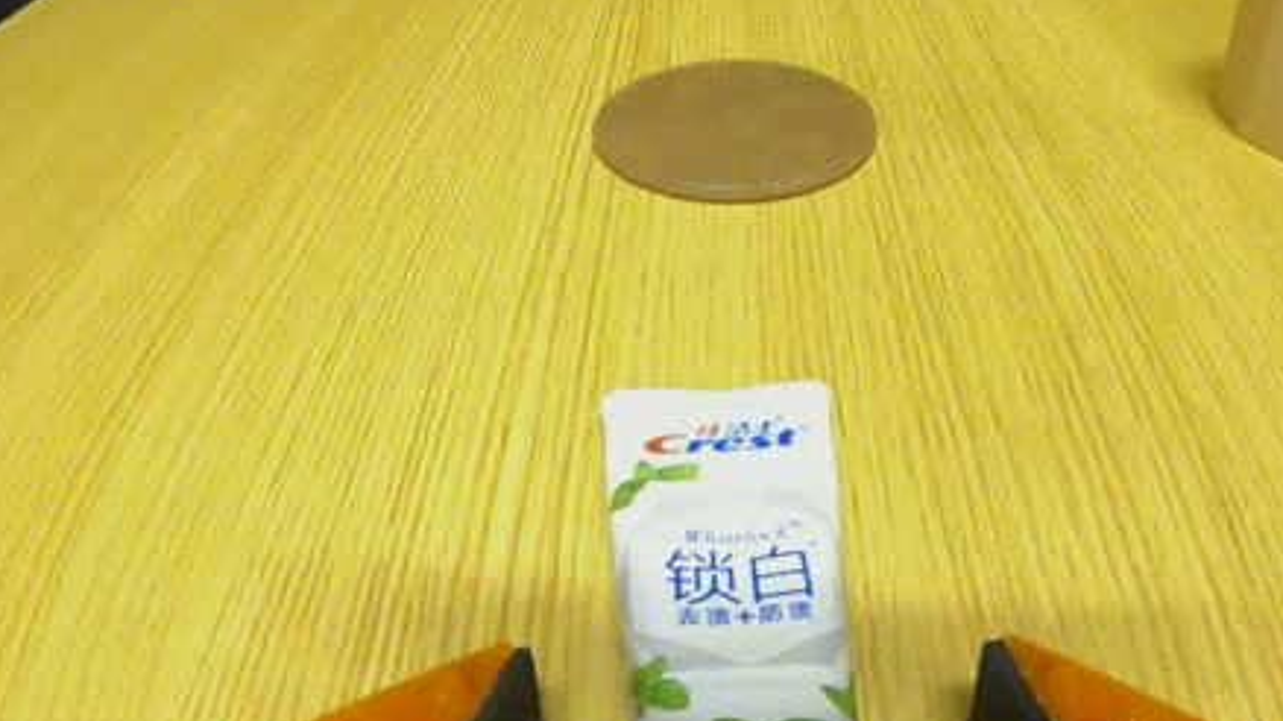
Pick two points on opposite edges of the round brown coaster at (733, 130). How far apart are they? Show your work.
Physical span ≈ 8.9 cm
Opposite edges: (593, 131), (877, 131)
Span in pixels = 877 - 593 = 284 px
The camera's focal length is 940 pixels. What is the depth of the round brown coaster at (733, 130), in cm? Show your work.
Distance = focal length × physical span / span in pixels = 940 × 8.9 / 284 = 29.5 cm
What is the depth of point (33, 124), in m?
0.303
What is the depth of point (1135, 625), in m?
0.153
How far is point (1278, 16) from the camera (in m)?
0.258
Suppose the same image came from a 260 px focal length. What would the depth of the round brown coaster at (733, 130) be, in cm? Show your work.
Distance = focal length × physical span / span in pixels = 260 × 8.9 / 284 = 8.1 cm
